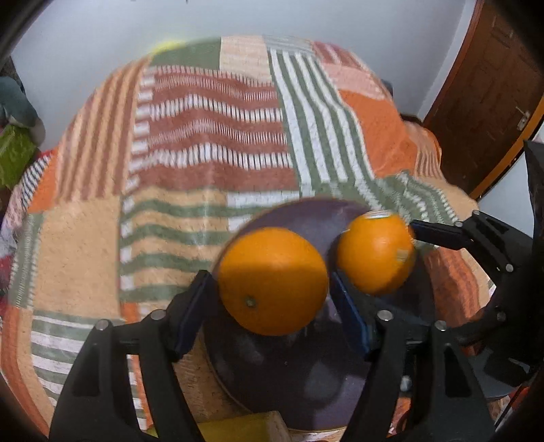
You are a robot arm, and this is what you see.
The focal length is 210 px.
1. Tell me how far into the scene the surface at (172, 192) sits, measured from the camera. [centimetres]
17.3 cm.
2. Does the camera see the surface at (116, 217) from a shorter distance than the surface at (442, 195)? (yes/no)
Yes.
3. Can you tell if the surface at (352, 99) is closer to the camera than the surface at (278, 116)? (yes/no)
No.
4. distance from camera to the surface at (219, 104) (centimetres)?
21.4 cm.
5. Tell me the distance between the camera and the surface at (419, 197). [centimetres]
21.2 cm.
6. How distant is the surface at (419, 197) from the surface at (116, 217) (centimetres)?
33.8 cm.
